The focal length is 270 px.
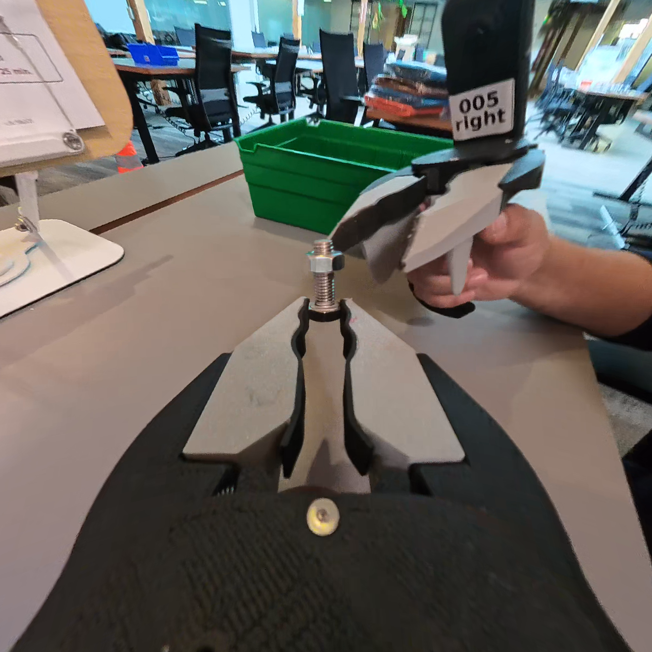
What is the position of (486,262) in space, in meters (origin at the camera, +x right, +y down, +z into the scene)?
(0.127, -0.050, 0.218)

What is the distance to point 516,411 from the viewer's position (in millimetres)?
220

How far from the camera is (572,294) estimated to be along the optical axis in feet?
0.855

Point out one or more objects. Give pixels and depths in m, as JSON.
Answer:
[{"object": "hex nut", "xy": [324, 261], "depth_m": 0.118}, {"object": "green bin", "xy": [335, 176], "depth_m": 0.333}, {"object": "steel bolt", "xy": [324, 290], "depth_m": 0.126}, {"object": "grey table", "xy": [159, 335], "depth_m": 0.248}]

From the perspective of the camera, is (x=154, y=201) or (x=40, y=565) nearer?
(x=40, y=565)

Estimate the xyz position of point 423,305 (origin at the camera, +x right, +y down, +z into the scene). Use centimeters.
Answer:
(10.9, -2.3, 30.6)

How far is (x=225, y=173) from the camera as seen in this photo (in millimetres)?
552

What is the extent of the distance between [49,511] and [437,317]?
0.330 metres

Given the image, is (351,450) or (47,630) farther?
(351,450)

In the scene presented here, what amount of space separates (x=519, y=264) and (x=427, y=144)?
338mm

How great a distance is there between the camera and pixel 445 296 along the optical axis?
22.5 centimetres

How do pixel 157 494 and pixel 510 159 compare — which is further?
pixel 510 159

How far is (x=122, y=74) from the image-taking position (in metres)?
2.158

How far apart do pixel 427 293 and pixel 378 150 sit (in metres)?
0.369

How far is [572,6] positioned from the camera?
4.745 metres

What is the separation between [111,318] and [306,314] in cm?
23.4

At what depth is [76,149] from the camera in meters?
0.227

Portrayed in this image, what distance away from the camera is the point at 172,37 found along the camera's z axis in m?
4.579
